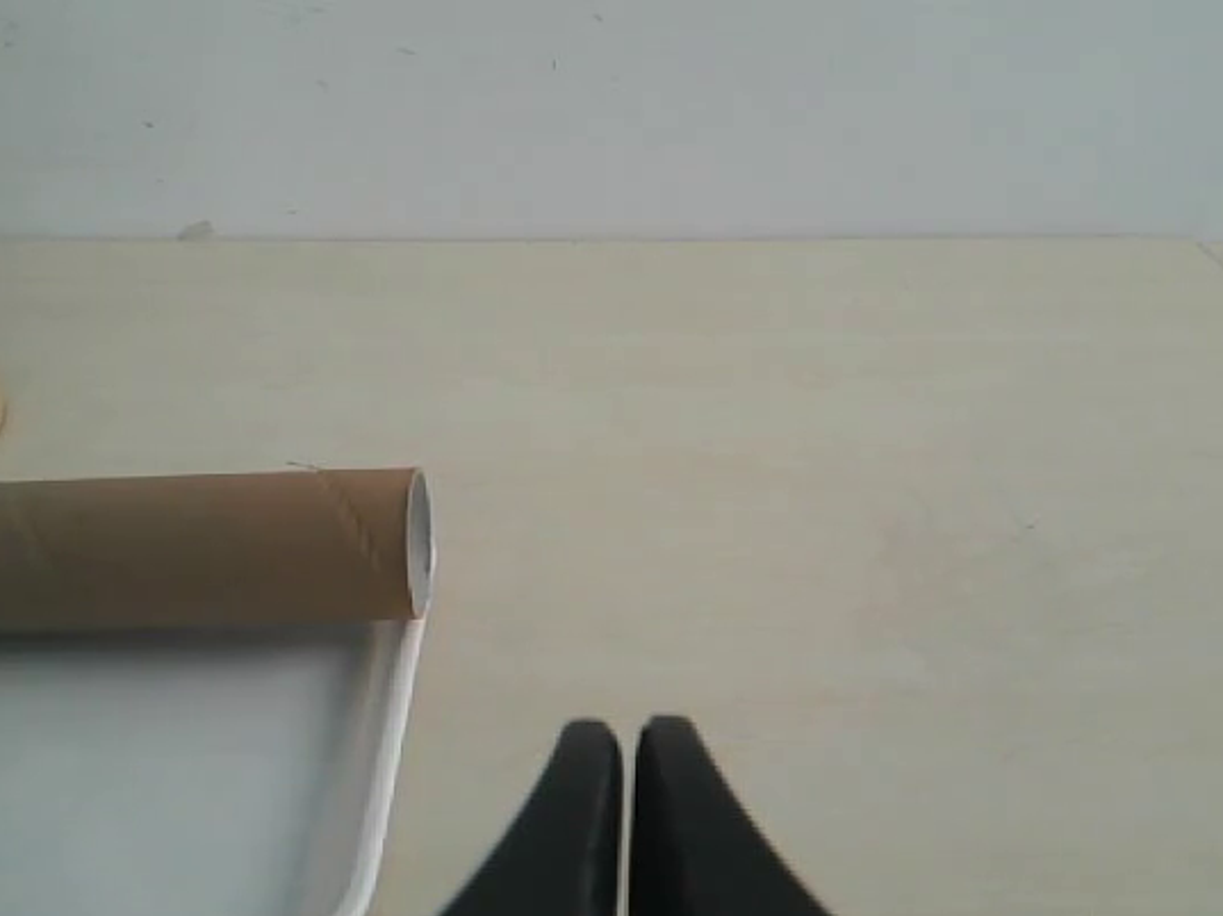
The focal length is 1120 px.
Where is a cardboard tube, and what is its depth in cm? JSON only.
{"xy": [315, 545], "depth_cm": 34.6}
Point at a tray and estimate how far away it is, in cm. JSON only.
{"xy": [153, 810], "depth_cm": 32.9}
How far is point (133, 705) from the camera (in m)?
0.361
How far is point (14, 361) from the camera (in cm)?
53.7
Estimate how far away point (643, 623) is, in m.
0.395
